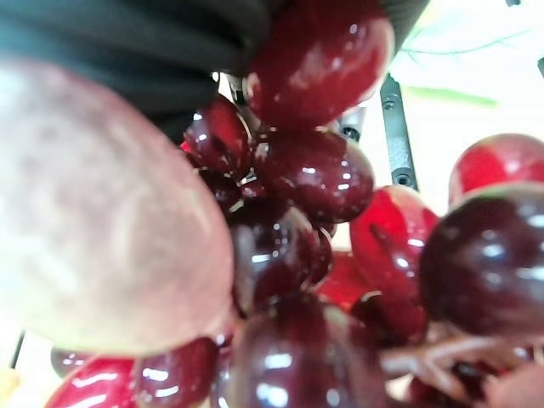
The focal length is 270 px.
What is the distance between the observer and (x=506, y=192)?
0.168ft

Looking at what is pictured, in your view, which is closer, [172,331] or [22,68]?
[22,68]

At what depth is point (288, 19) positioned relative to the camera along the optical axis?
6.1cm

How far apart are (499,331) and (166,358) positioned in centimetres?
7.3

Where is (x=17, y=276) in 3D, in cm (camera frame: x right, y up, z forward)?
(-4.0, -1.0, 4.4)

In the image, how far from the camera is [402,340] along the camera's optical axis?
0.070 meters

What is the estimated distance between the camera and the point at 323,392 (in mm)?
51

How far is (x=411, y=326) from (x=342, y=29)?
0.074 meters

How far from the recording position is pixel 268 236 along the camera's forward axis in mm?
66

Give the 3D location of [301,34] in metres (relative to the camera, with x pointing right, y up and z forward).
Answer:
(0.010, 0.041, 0.061)

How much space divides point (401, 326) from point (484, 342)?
2.0 cm

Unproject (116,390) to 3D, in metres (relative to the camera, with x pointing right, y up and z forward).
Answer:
(-0.038, -0.046, 0.072)

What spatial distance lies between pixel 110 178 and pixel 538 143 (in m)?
0.107

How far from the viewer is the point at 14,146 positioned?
0.131 feet

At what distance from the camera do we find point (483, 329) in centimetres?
5.2

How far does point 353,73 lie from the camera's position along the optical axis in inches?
2.50

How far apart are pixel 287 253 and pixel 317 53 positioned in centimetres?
4.7

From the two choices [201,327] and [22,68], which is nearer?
[22,68]

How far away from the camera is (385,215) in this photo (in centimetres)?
8.4

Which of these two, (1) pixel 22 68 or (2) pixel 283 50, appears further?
(2) pixel 283 50
